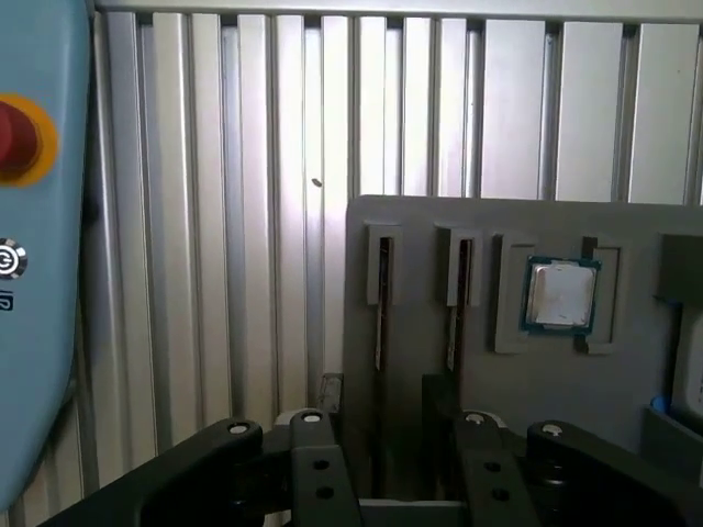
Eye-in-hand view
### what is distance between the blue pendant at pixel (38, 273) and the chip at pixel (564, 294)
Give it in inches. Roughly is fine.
It's about 9 inches.

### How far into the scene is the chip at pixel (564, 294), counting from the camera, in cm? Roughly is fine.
Somewhere near 21 centimeters.

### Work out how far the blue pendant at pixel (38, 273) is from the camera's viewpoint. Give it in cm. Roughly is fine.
Around 18 centimeters.

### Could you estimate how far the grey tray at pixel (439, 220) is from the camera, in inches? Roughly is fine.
8 inches or so.

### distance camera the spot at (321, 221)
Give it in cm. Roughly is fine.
Around 22 centimeters.

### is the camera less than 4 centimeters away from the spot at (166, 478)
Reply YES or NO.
NO.

